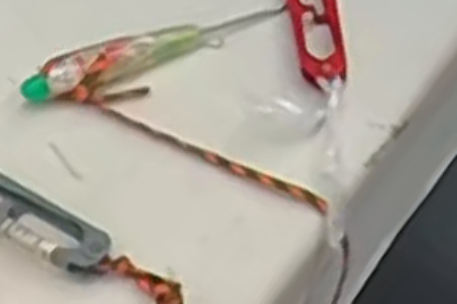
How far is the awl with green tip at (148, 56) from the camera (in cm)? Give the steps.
Edge pixels: (21, 84), (283, 13)
Real size ≈ 10.5 cm
Size in pixels = sqrt((283 - 21)^2 + (84 - 13)^2) = 271 px
Focal length ≈ 1140 px
Depth = focal length * real size / size in pixels = 1140 * 10.5 / 271 = 44.2 cm
